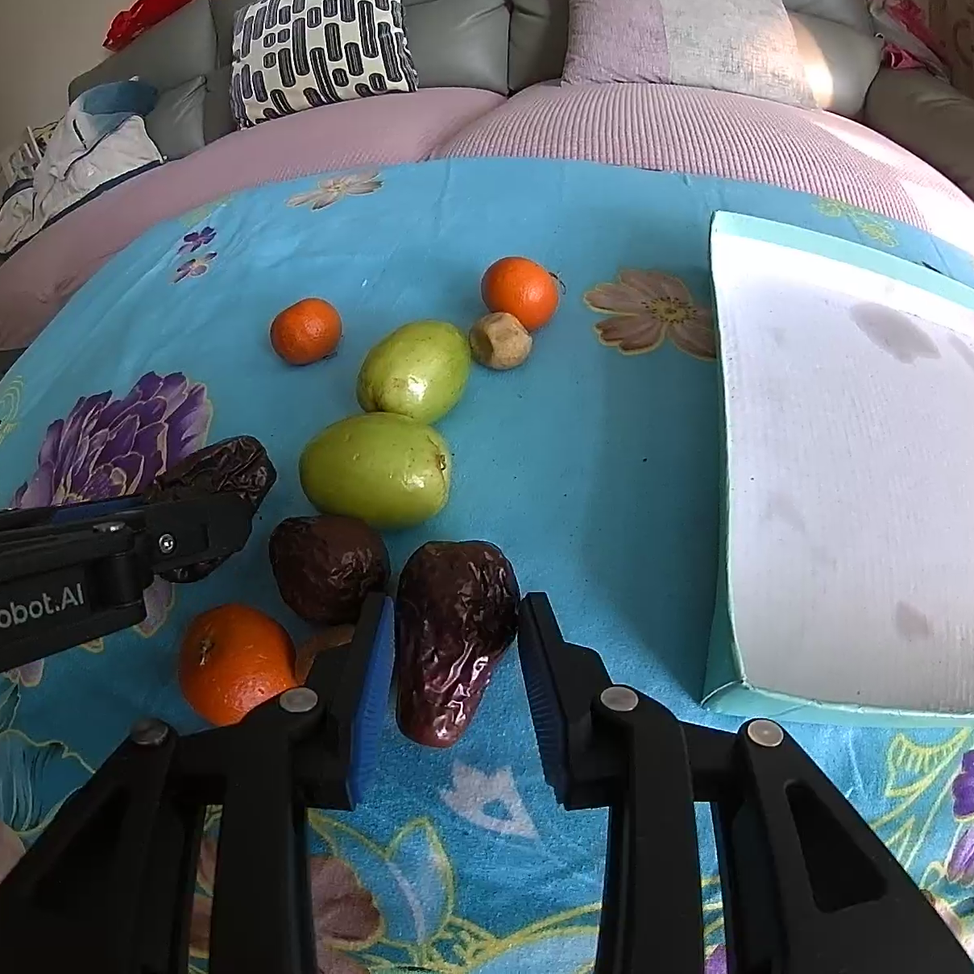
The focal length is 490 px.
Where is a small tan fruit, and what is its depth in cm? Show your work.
Position in the image: (499, 339)
Edges: (481, 318), (517, 366)
Size in pixels = √((517 - 481)² + (366 - 318)²) = 60 px
Real size ≈ 2.5 cm
Depth = focal length × real size / size in pixels = 490 × 2.5 / 60 = 20.4 cm
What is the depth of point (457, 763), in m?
0.12
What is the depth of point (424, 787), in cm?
11.4
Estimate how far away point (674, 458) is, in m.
0.16
